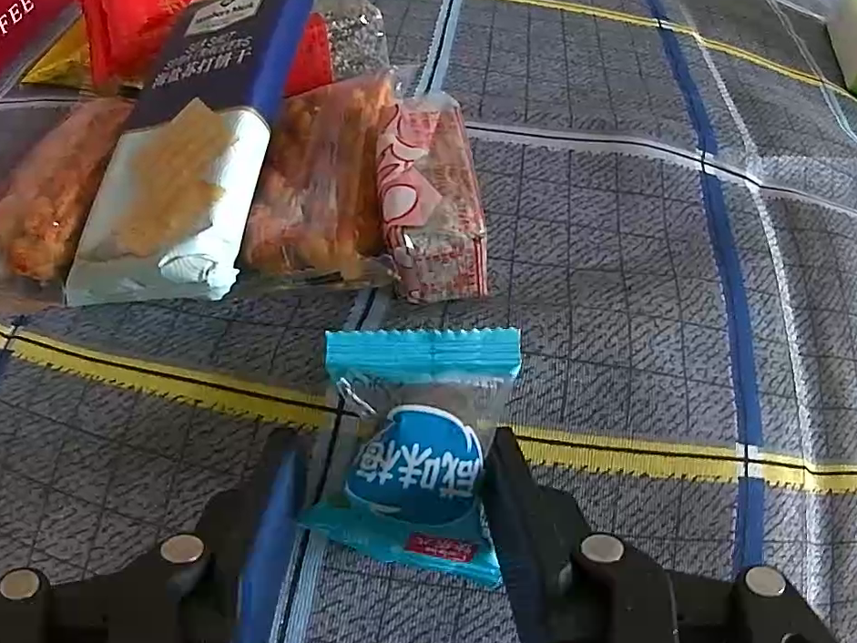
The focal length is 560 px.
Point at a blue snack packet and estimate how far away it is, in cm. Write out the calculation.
Pixel: (433, 393)
Edges: (399, 563), (420, 330)
Apparent span = sqrt((420 - 399)^2 + (563 - 330)^2) = 234 px
Actual span: about 5.0 cm
Depth = focal length * actual span / apparent span = 560 * 5.0 / 234 = 12.0 cm
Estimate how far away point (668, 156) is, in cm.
17.8
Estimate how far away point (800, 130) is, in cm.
19.2
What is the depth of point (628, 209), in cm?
16.5
